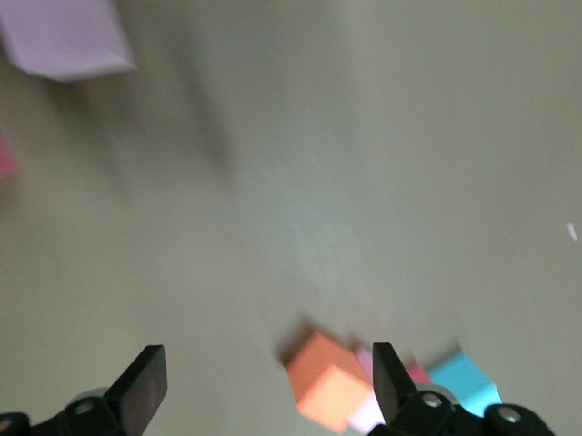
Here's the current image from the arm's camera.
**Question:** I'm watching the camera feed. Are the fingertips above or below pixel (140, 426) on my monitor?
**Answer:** above

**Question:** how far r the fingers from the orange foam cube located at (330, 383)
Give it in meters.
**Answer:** 0.219 m

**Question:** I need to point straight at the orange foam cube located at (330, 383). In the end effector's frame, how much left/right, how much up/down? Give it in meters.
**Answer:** 0.050 m to the right / 0.126 m down

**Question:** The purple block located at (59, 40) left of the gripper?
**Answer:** yep

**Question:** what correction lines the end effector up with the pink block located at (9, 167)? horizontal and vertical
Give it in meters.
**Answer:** 0.225 m to the left / 0.088 m up

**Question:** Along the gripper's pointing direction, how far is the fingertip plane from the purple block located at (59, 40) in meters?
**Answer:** 0.071 m

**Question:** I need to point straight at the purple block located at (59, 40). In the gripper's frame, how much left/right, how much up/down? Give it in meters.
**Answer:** 0.132 m to the left / 0.163 m up

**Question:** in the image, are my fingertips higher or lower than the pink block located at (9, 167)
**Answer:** lower

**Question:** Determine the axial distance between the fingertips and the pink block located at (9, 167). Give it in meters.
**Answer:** 0.140 m

